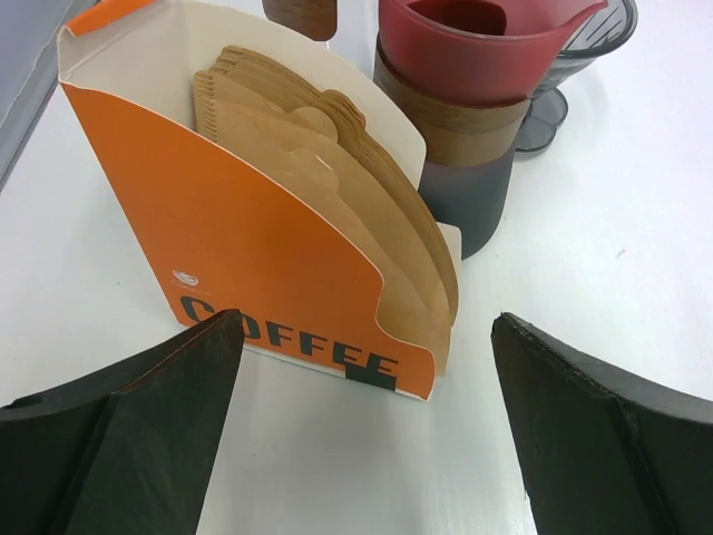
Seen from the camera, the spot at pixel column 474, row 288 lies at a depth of 237 mm.
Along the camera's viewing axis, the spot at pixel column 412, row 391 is 200 mm out.
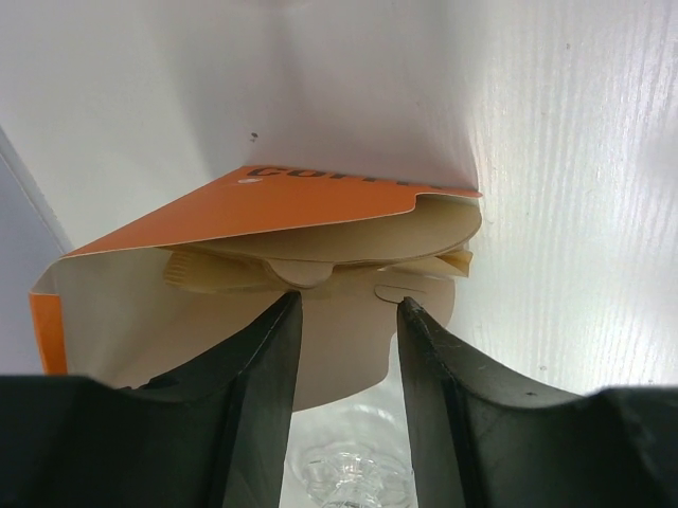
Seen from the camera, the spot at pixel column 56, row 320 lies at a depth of 105 mm.
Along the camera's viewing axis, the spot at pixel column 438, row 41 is 175 mm out.
